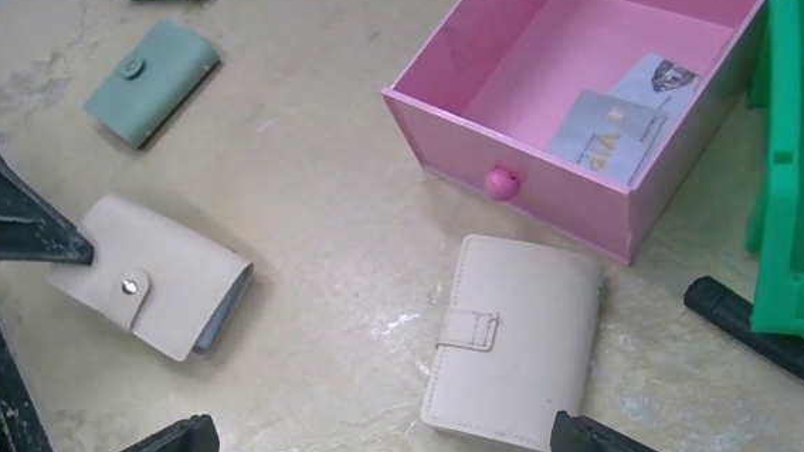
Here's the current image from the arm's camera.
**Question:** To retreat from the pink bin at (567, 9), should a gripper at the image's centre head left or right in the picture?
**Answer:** Left

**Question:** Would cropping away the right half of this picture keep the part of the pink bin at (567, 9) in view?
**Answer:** No

